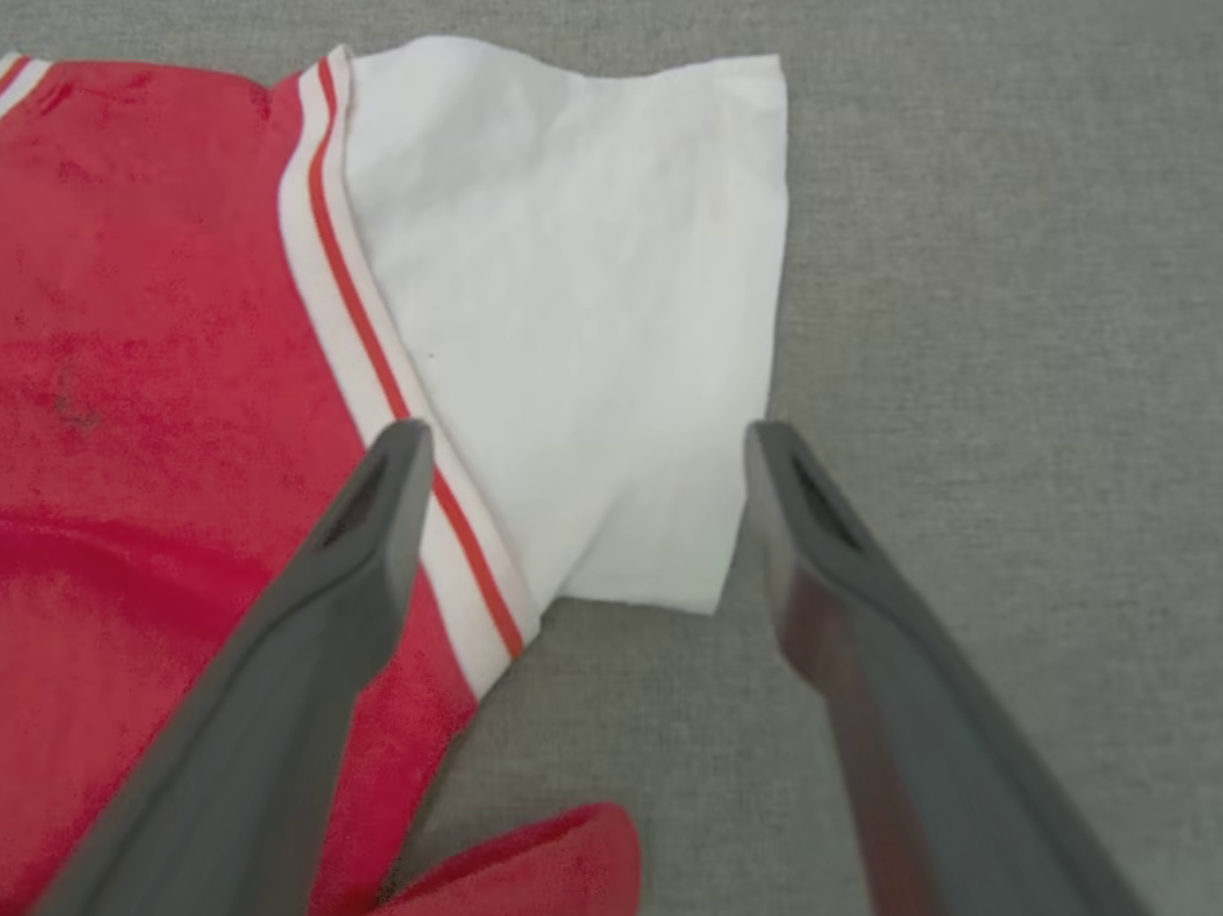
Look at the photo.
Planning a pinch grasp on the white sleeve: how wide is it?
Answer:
The true width of the white sleeve is 3.5 inches.
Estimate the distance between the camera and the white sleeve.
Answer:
In camera coordinates, the white sleeve has a depth of 7.5 inches.
